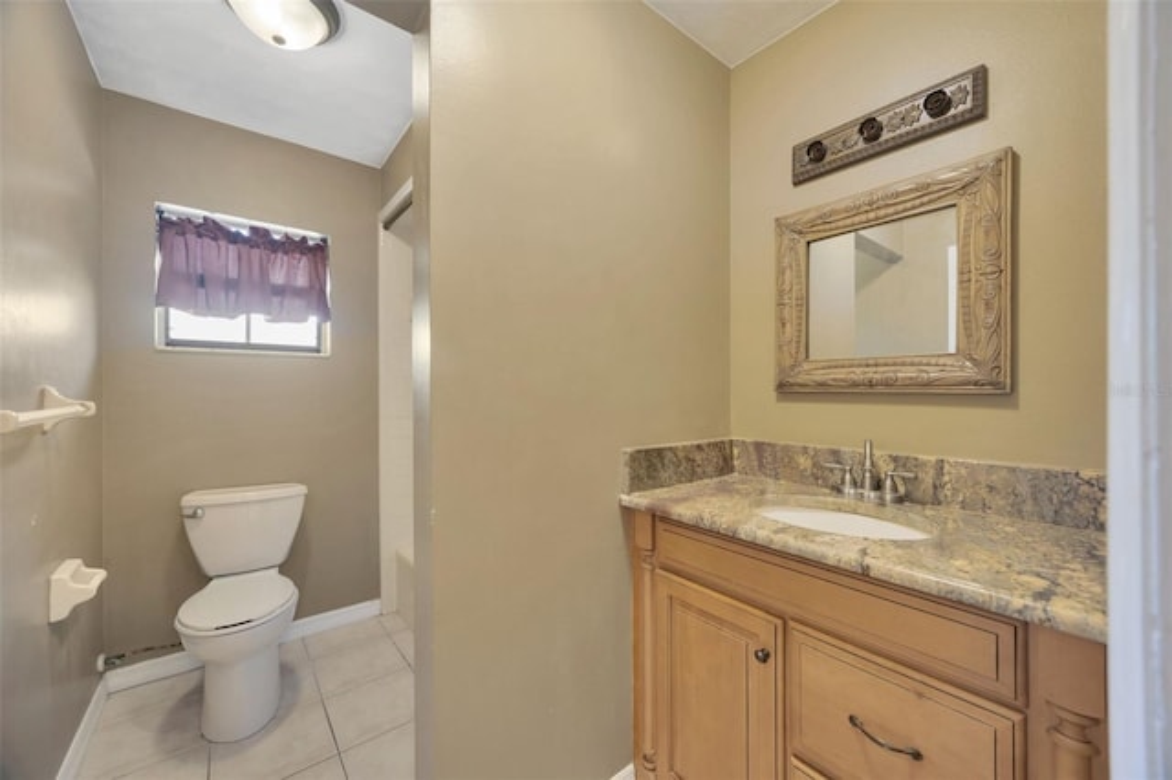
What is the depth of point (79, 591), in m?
1.27
